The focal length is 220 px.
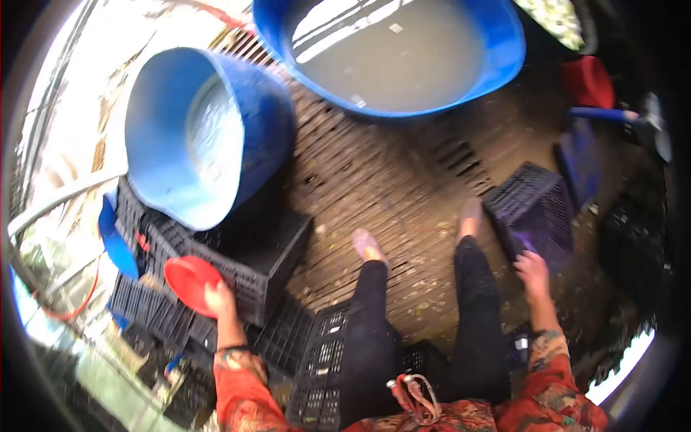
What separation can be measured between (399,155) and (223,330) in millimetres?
782

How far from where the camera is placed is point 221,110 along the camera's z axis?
0.771 m

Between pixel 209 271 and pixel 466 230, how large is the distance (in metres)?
0.898

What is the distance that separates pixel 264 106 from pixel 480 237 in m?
0.942

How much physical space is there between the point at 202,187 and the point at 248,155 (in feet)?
1.586

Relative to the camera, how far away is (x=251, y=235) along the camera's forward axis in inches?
38.03

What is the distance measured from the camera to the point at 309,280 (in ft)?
3.519

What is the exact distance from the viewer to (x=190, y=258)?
0.506m

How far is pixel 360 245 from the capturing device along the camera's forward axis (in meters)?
0.915

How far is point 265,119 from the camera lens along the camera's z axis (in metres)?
0.546

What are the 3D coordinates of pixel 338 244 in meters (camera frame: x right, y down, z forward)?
(-0.018, 0.119, 0.963)

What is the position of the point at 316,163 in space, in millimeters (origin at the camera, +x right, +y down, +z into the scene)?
(-105, -211, 845)

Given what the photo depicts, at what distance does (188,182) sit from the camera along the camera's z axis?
2.622 feet

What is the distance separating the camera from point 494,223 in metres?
0.765

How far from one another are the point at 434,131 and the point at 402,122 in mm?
126

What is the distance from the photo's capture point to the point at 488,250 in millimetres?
828

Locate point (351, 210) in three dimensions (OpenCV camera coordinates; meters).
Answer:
(0.033, -0.025, 0.911)

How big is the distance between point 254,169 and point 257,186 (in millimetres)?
75
